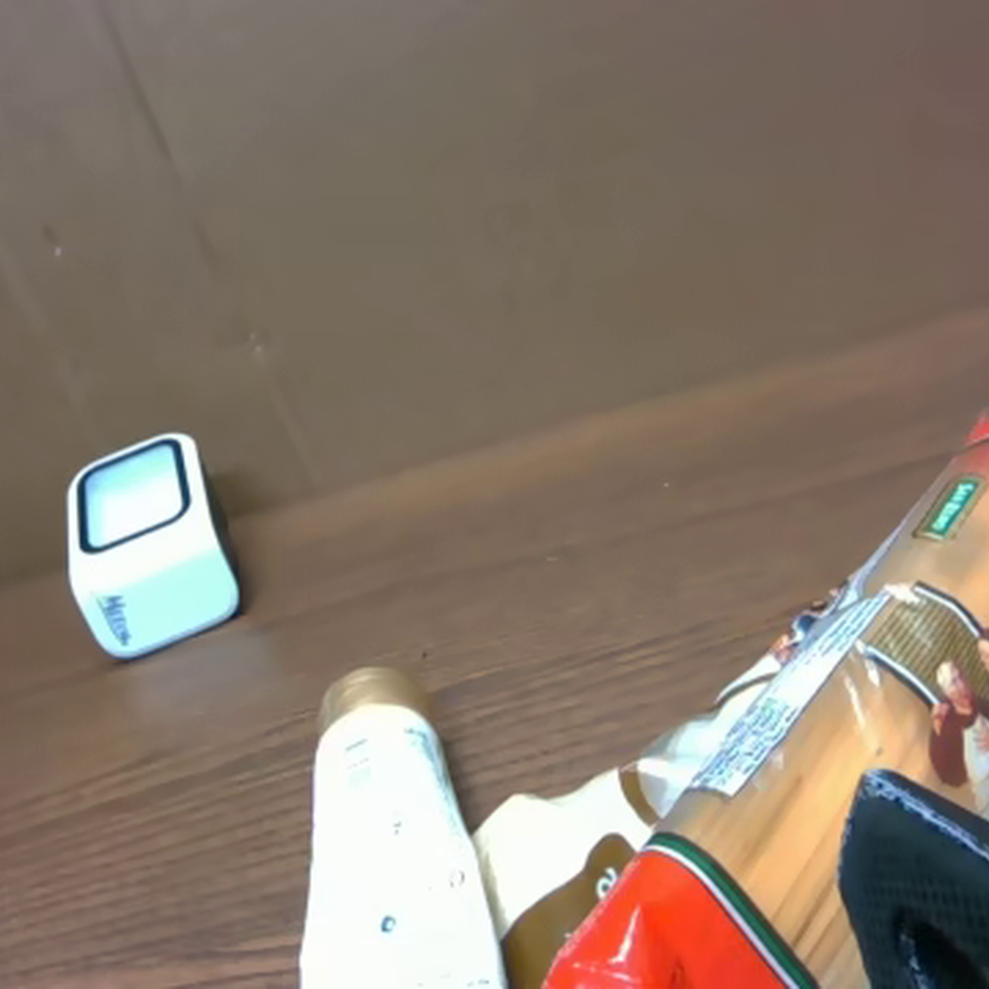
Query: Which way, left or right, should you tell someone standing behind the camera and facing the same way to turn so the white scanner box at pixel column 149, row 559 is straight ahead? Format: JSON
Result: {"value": "left"}
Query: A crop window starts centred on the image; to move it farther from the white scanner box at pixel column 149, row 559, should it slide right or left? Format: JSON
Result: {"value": "right"}
